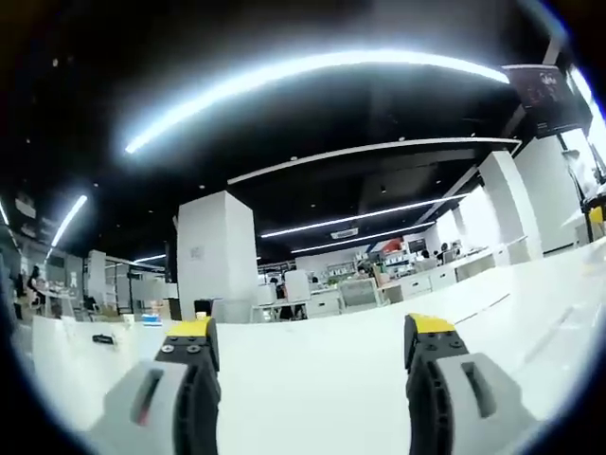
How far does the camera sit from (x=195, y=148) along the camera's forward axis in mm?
2293

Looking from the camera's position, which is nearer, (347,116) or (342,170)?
(347,116)

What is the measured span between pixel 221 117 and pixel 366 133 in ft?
6.70

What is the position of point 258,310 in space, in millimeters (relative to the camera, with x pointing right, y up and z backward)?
(-731, -1230, -2680)

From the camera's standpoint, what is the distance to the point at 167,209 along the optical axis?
3.30 m

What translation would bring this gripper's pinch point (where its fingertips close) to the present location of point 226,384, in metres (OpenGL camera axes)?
(-0.161, -0.267, -0.158)

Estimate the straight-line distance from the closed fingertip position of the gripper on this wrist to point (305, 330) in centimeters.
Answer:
75.1

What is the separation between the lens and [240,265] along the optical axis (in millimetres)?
2982

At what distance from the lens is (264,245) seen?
5357mm

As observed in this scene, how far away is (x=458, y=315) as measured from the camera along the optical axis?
42.2 cm

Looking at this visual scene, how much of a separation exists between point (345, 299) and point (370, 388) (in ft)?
6.80

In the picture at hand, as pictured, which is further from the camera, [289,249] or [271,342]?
[289,249]

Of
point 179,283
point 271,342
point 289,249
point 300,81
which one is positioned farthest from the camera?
point 289,249

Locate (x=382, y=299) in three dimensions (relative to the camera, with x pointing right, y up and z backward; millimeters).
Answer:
(853, -837, -2084)

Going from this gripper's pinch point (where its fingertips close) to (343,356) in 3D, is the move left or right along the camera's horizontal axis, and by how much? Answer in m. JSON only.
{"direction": "right", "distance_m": 0.088}

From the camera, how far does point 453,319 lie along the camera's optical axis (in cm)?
40.7

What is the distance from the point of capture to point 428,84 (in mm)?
1761

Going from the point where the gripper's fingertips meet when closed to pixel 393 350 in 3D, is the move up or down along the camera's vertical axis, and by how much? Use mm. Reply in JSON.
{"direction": "down", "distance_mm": 236}

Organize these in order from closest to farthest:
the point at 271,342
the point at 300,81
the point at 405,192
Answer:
1. the point at 271,342
2. the point at 300,81
3. the point at 405,192

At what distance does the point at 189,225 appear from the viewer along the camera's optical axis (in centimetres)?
300.1

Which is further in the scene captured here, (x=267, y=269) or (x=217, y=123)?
(x=267, y=269)

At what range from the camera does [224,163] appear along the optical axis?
2.75 metres

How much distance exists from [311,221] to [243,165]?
2.63 m

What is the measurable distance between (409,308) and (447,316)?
0.972ft

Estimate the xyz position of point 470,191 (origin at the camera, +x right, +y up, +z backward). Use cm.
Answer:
(491.6, 106.7, -450.8)

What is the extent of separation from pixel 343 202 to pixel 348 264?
5.382ft

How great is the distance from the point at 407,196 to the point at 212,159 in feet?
14.81
